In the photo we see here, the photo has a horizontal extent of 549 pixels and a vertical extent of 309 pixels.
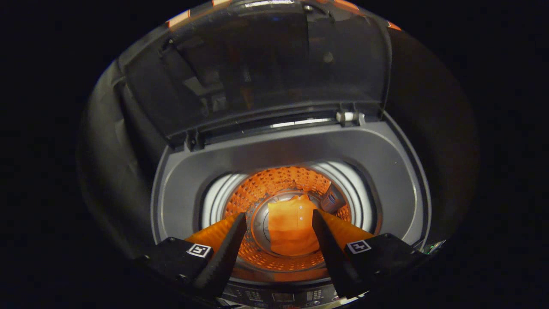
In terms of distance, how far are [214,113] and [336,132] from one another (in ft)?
0.440

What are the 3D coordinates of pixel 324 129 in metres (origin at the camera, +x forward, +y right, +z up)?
(0.131, 0.046, 0.035)

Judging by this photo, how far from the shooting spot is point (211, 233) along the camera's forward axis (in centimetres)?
9.2

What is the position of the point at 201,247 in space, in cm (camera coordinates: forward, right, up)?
(6.3, -5.0, -6.5)

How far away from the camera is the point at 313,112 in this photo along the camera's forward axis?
14.4 centimetres

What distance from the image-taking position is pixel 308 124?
14.3 centimetres

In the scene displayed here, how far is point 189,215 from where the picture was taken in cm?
13.8

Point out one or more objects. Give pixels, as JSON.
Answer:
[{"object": "top-loading washing machine", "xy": [386, 171]}, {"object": "drum", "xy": [279, 182]}]

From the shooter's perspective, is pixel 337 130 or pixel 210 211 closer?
pixel 337 130

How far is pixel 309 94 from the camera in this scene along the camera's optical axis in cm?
13.0

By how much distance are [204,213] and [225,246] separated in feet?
0.378

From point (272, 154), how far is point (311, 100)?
0.080 meters

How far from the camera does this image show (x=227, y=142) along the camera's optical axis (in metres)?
0.142

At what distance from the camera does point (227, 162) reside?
6.23 inches

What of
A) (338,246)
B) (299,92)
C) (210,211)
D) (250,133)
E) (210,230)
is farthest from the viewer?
(210,211)

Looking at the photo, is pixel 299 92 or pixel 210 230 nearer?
pixel 210 230

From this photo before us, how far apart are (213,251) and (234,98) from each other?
0.157 meters

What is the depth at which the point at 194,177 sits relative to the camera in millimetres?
154
